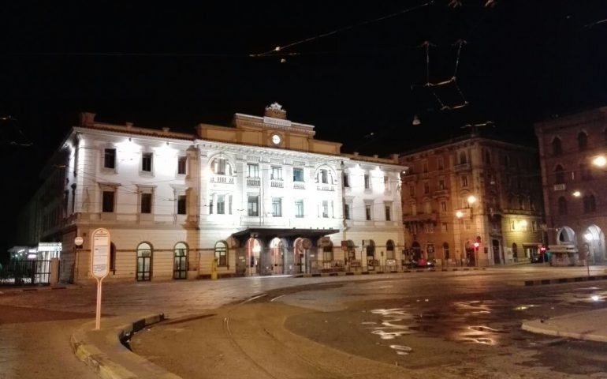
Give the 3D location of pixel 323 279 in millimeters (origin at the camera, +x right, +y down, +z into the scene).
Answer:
(1458, 6545, 35562)

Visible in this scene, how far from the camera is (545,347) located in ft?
28.6

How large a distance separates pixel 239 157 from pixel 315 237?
10.7 metres

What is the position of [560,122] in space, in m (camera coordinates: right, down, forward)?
(30.00, -7.79, 57.34)

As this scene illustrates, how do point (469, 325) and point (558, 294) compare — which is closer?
point (469, 325)

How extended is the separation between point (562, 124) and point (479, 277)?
3219 cm

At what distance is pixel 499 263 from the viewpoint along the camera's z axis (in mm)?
63094

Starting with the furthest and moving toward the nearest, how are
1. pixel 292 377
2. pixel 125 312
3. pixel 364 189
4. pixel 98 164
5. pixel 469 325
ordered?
pixel 364 189
pixel 98 164
pixel 125 312
pixel 469 325
pixel 292 377

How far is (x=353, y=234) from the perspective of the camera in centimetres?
5203

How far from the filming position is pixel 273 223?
46125 millimetres

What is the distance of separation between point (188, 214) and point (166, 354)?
34.8 meters

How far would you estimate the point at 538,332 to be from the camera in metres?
10.2

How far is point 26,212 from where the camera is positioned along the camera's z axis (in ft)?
249

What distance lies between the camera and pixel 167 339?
10.1m

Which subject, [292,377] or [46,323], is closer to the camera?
[292,377]

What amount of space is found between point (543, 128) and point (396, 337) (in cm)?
5680

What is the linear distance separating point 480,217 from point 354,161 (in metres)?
20.3

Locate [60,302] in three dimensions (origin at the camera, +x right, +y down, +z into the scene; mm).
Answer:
(-9832, 4541, 19828)

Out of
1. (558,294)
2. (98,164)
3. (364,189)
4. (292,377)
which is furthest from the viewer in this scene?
(364,189)

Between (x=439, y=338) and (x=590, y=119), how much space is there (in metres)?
54.0

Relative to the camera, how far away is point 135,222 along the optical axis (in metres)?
40.0

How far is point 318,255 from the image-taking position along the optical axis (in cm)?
4853

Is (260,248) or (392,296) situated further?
(260,248)
